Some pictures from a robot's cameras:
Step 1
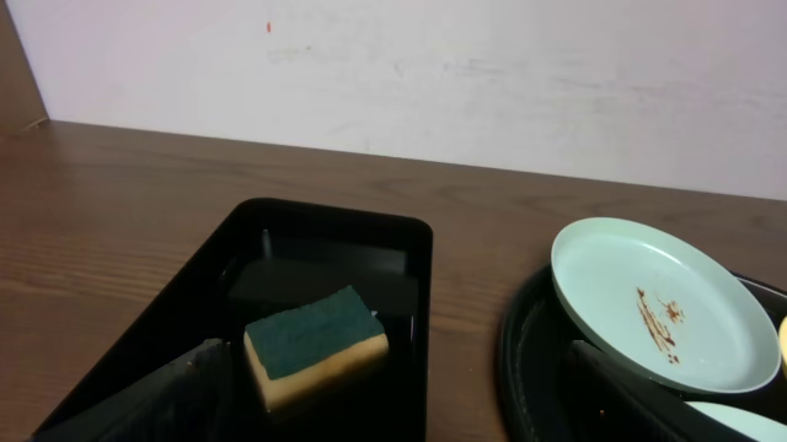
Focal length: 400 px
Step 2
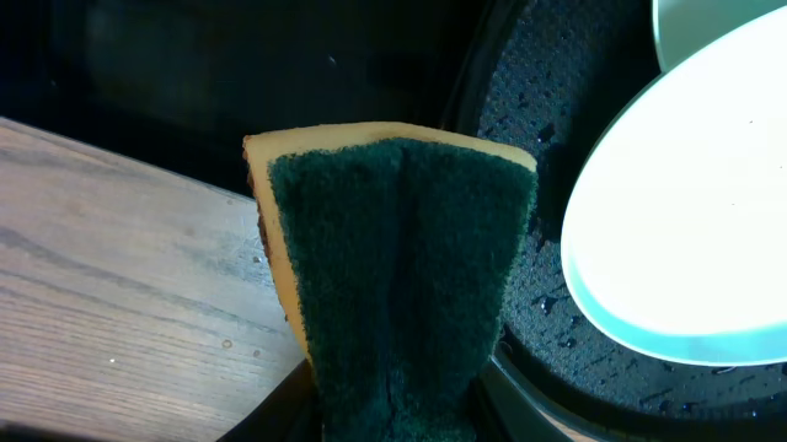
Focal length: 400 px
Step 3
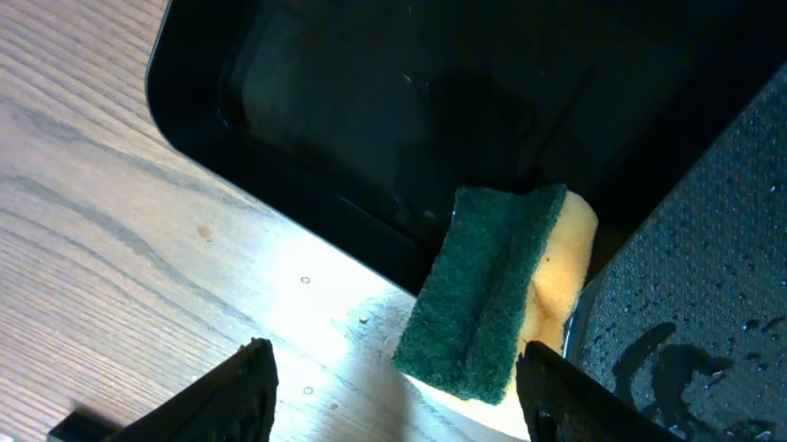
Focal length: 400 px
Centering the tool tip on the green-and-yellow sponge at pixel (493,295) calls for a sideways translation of 0.036 m to the right.
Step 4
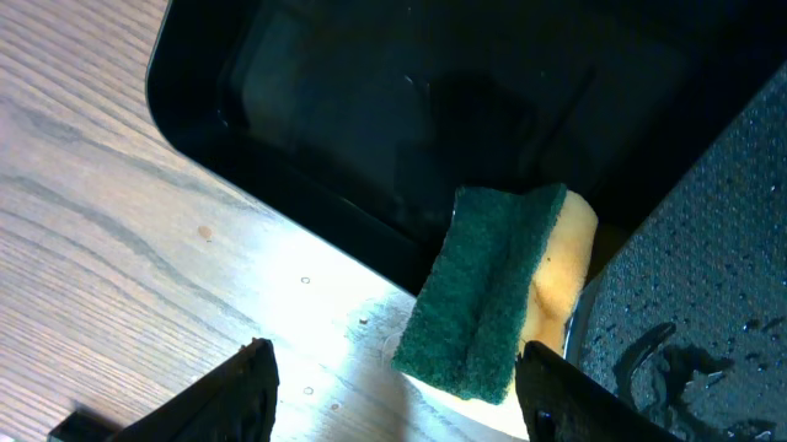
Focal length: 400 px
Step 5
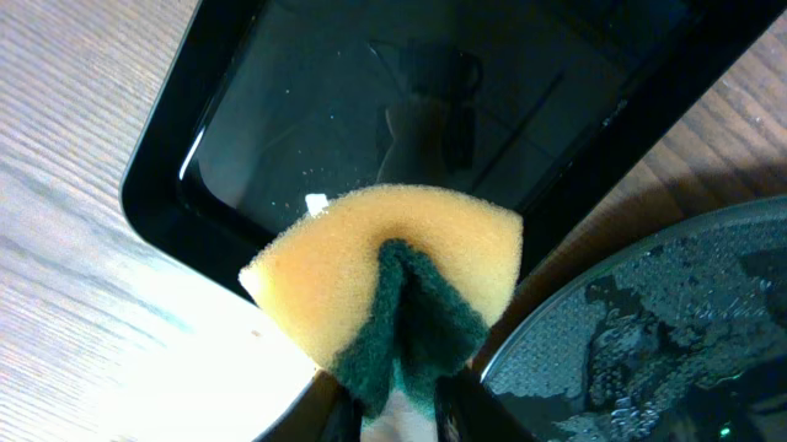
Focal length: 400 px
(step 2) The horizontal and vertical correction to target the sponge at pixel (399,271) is 0.002 m to the right and 0.035 m up.
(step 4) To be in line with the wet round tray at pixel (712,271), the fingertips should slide 0.146 m to the right.
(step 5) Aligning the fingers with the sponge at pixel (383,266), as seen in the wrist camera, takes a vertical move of 0.033 m up.
